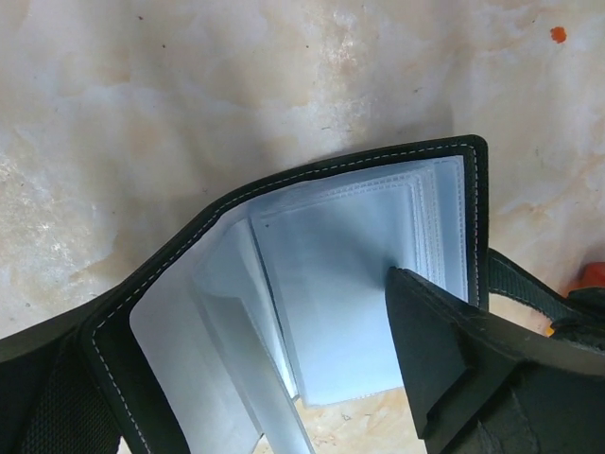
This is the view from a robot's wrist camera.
What is the Euclidean distance between point column 85, row 106 and point column 430, row 319? [centimetres]
Answer:
11.8 centimetres
I'd like to know which is nearer the camera: point column 406, row 165 or point column 493, row 298.
Answer:
point column 406, row 165
What is the depth value of point column 97, row 291? [centimetres]
Answer:
14.6 centimetres
How far is point column 393, row 399 from point column 97, row 291? [centimetres]
Answer:
15.3 centimetres
Is point column 85, row 106 less than 30 centimetres from the camera?
Answer:
yes
Which is the far one, point column 300, row 121 or point column 393, row 399?
Answer:
point column 393, row 399
please estimate depth for point column 430, row 319
[centimetres]
Answer:
11.0 centimetres
Estimate the true distance between point column 300, row 121 and point column 493, row 298. [centimetres]
Answer:
12.8 centimetres
